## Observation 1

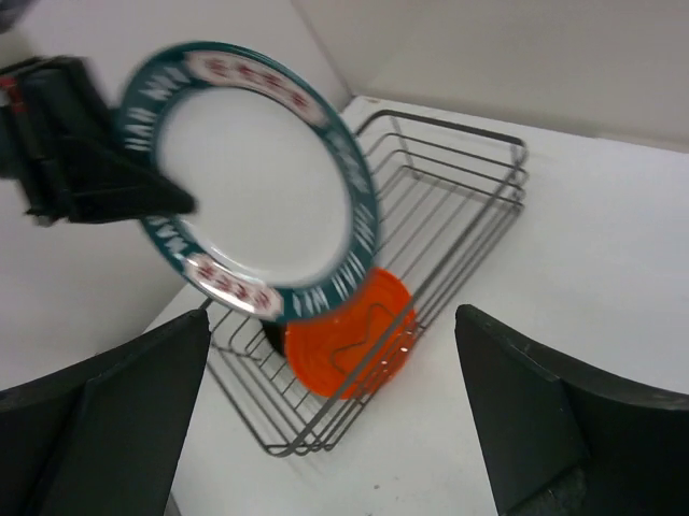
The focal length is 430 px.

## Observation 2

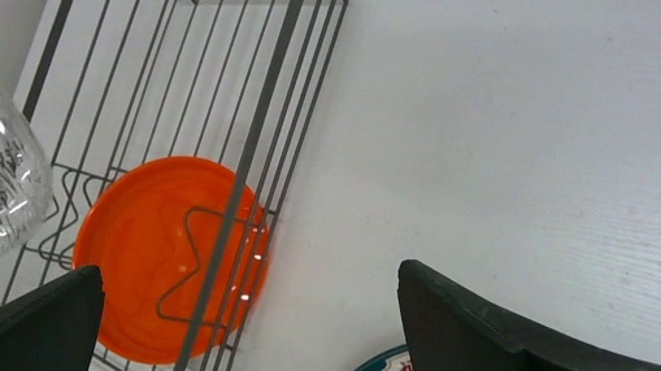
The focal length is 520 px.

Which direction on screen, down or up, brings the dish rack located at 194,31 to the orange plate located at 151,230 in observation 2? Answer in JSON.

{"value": "down"}

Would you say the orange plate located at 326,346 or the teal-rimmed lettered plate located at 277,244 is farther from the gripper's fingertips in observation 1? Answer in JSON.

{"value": "orange plate"}

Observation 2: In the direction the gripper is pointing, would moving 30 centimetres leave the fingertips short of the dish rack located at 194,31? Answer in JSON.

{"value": true}

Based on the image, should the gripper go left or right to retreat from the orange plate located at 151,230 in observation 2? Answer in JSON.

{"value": "right"}

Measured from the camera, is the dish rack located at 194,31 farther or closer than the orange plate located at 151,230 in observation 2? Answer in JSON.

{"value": "farther"}

